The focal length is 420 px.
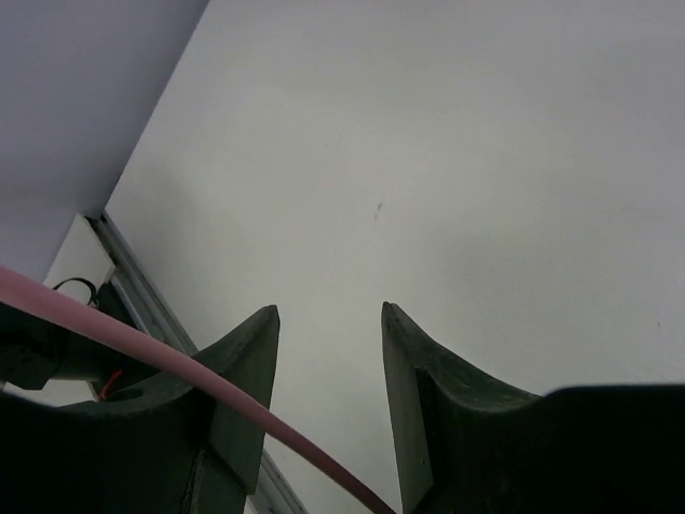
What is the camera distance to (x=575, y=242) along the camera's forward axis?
8.16 inches

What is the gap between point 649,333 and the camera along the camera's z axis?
0.180m

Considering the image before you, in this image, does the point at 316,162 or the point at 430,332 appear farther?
the point at 316,162

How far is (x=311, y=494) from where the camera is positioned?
265mm

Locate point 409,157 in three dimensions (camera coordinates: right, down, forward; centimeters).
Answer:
(4.3, -6.9, 28.3)

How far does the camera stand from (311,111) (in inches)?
14.12

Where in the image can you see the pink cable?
(162,354)

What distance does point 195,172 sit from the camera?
454mm

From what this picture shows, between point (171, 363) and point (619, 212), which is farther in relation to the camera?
point (619, 212)

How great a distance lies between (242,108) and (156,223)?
0.541 feet

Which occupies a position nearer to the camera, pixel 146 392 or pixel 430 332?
pixel 146 392

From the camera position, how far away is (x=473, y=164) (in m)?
0.253

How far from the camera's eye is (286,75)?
0.396 metres

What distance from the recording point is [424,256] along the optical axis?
258 millimetres

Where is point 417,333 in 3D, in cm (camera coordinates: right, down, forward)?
(1.9, 1.9, 11.3)

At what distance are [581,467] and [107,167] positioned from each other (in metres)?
0.718

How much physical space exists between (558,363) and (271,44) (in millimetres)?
391

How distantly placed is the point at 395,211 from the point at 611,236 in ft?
0.410
